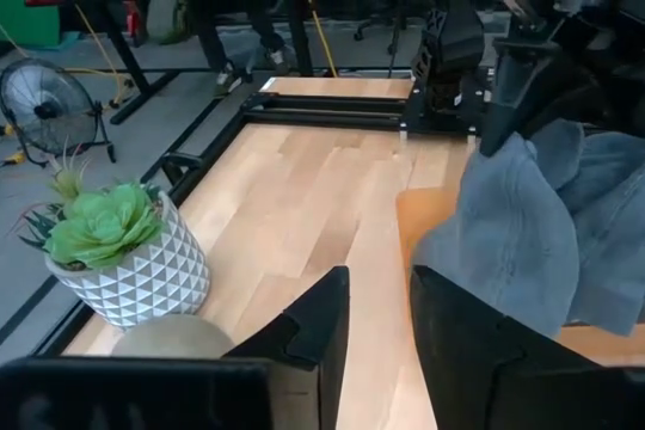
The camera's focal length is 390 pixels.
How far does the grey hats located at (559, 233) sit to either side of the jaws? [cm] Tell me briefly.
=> 14.6 centimetres right to line up with the grey hats located at (559, 233).
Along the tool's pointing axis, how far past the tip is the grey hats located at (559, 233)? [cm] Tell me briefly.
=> About 15.4 centimetres.
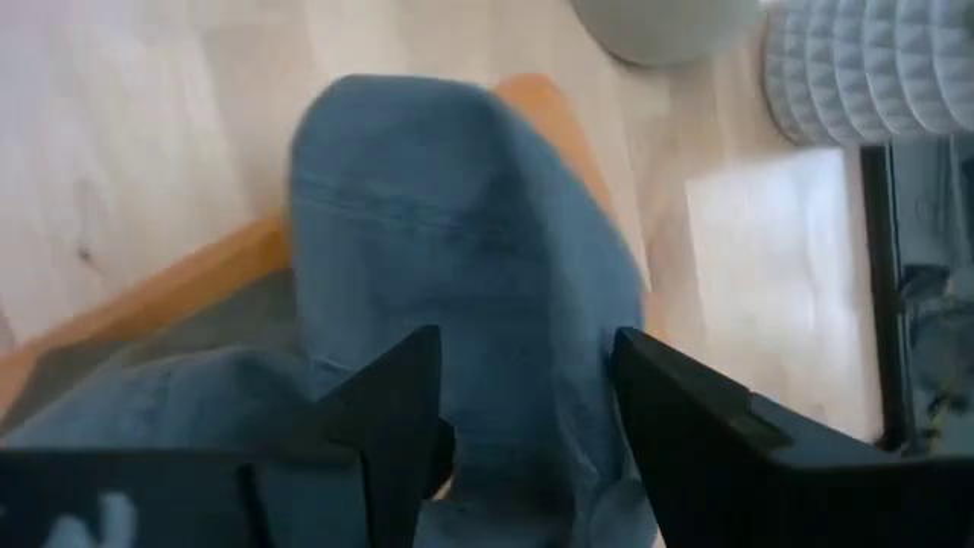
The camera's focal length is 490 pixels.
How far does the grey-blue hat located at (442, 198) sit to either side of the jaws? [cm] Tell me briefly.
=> 2.2 centimetres left to line up with the grey-blue hat located at (442, 198).
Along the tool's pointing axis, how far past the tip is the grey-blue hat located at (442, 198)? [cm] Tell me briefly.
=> About 3.3 centimetres.
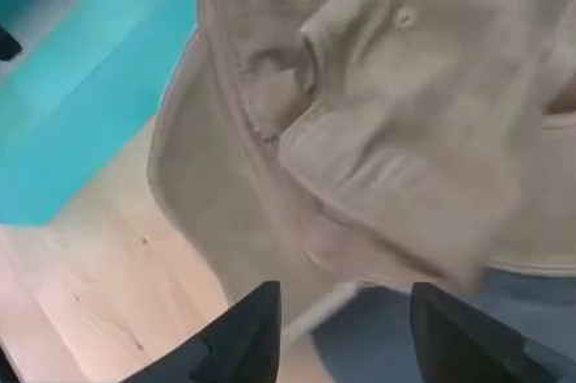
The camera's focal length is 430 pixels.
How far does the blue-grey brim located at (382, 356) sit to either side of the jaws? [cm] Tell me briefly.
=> 2.1 centimetres right to line up with the blue-grey brim located at (382, 356).
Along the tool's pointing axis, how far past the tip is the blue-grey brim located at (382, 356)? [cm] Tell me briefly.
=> About 6.1 centimetres.
